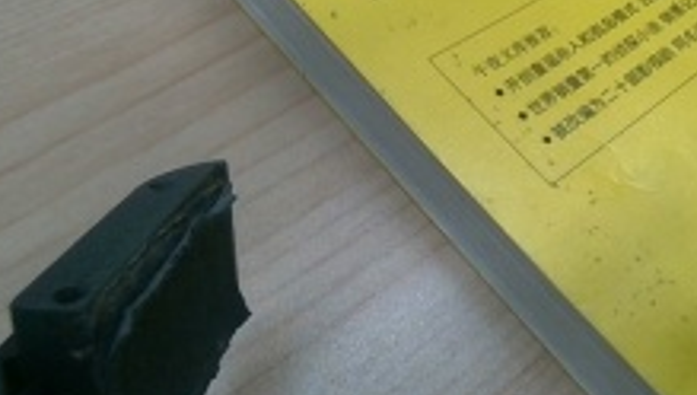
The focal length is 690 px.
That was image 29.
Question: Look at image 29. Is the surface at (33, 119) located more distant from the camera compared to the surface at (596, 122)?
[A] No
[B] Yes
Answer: [B]

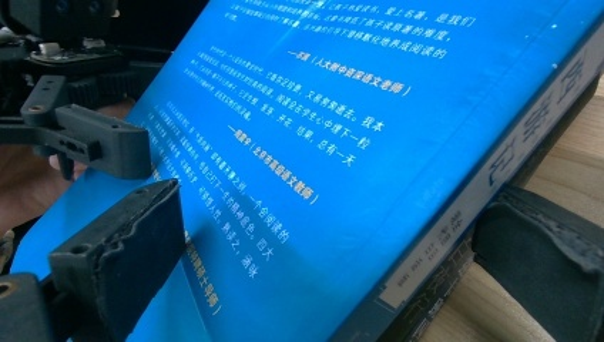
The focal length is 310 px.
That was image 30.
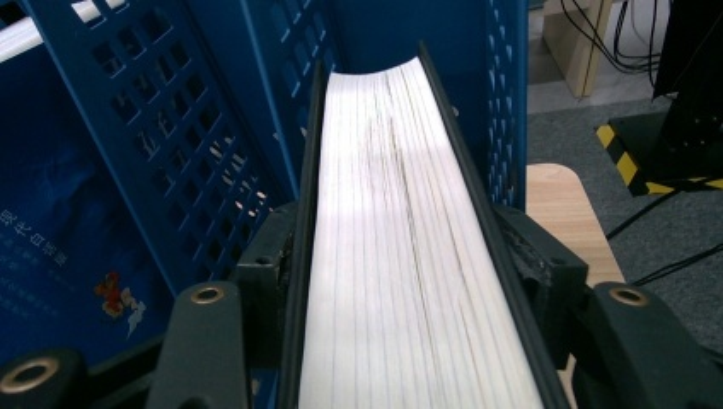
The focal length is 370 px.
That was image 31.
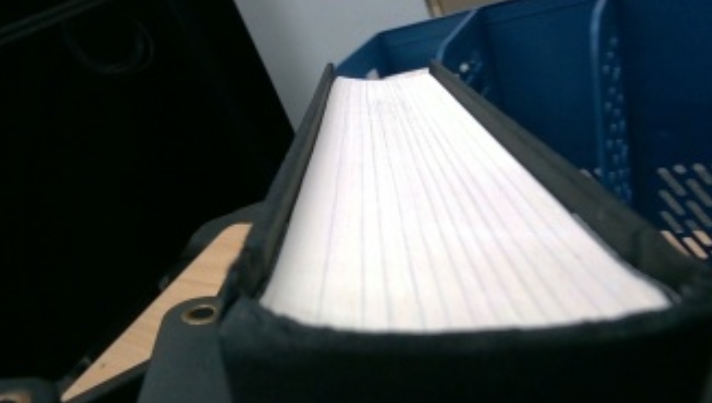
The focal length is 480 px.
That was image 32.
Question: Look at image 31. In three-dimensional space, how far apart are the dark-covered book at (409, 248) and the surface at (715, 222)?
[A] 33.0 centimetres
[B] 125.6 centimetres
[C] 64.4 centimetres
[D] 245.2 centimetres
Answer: [B]

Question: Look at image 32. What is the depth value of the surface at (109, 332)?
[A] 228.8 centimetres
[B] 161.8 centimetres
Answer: [B]

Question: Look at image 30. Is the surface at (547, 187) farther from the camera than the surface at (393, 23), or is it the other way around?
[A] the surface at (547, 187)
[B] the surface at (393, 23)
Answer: [A]

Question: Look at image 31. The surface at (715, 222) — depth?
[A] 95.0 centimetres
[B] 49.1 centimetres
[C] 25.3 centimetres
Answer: [A]

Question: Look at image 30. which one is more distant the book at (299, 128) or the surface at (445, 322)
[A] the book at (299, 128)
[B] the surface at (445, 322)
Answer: [B]

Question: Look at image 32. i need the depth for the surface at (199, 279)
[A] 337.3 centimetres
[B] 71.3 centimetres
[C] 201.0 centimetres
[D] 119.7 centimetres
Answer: [B]

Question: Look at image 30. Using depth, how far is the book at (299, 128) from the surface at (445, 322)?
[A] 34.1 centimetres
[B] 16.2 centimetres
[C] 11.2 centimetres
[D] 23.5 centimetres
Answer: [C]

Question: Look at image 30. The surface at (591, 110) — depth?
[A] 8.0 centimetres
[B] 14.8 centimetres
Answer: [B]

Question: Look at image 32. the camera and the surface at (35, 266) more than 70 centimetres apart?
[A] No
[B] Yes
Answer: [B]

